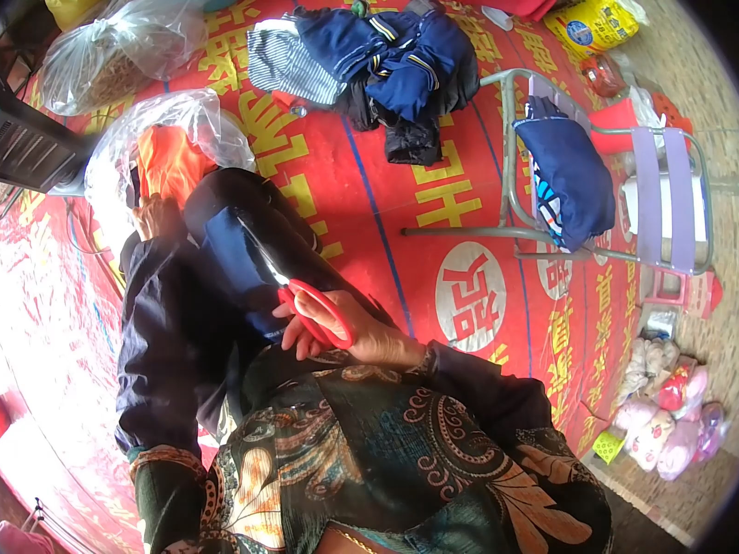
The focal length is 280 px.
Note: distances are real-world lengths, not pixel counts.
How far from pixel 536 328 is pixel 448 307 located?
21.01 inches

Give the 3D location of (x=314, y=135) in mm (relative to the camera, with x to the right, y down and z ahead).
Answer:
(-158, -429, 769)

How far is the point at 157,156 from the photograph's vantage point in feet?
1.706

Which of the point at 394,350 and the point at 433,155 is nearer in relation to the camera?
the point at 394,350

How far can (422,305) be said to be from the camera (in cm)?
92.7

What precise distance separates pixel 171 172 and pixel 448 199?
84.1 centimetres

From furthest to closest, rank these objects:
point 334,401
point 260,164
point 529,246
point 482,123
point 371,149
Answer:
1. point 529,246
2. point 482,123
3. point 371,149
4. point 260,164
5. point 334,401

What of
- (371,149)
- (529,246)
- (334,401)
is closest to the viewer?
(334,401)

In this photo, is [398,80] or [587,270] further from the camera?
[587,270]

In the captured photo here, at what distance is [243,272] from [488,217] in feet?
2.987

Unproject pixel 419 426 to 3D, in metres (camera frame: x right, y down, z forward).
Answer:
(0.044, 0.125, 0.213)

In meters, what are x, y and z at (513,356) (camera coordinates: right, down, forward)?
(0.642, 0.344, 1.099)

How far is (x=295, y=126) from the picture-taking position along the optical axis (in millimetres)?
751

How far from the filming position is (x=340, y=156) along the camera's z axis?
0.803 metres

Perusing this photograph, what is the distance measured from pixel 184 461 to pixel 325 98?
0.784 m

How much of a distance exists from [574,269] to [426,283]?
0.902 metres

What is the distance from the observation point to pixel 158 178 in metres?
0.528

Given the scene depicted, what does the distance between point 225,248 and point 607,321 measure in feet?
6.845

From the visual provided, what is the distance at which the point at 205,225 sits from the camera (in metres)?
0.296

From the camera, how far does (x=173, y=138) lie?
0.523 metres

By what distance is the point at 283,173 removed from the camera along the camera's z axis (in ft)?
2.485

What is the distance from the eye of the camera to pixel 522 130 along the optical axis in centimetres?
43.1

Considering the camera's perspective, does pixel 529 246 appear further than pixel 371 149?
Yes
